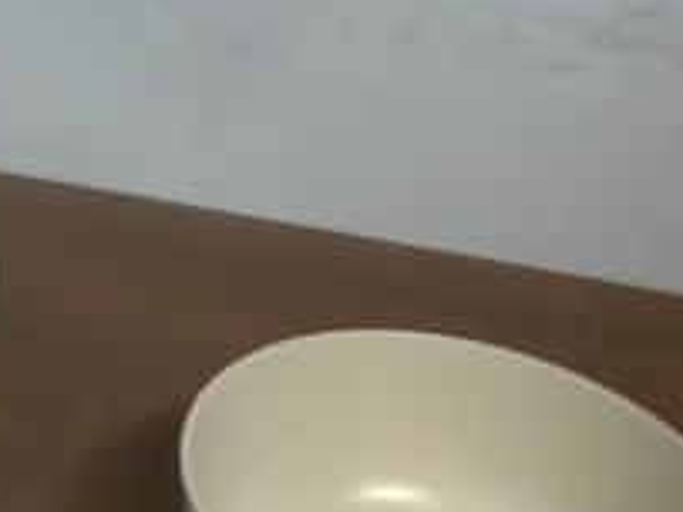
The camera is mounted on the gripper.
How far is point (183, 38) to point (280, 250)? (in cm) 12.8
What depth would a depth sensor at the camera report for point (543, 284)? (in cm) 63.0
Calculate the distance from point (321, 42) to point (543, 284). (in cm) 18.3
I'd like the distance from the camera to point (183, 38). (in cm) 60.2
